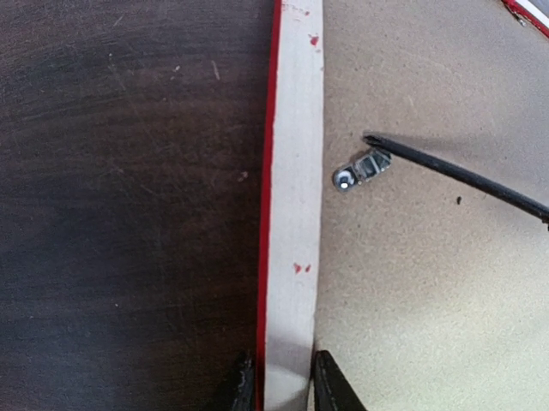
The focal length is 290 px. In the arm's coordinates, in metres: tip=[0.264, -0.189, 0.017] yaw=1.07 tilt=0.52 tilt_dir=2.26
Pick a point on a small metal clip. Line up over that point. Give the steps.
Small metal clip: pixel (358, 171)
Spot straight below the gripper: (284, 363)
Offset right in the image: about 0.024 m
Offset up in the image: about 0.068 m
Image right, in the arm's axes = (cos(yaw), sin(yaw)) = (cos(1.07), sin(1.07)) = (0.480, 0.877)
Image up, in the arm's axes = (-sin(yaw), cos(yaw)) = (-0.877, 0.480)
Move = offset right * image right + offset up * image up = 0.024 * (0.480, 0.877) + 0.068 * (-0.877, 0.480) = (-0.048, 0.054) m
Target = tip + move = (0.264, -0.189) + (-0.048, 0.054) = (0.216, -0.135) m
Length of the move = sqrt((-0.048)^2 + 0.054^2) = 0.072 m
Lined up before the move (within 0.02 m)? 0.072 >= 0.02, so no
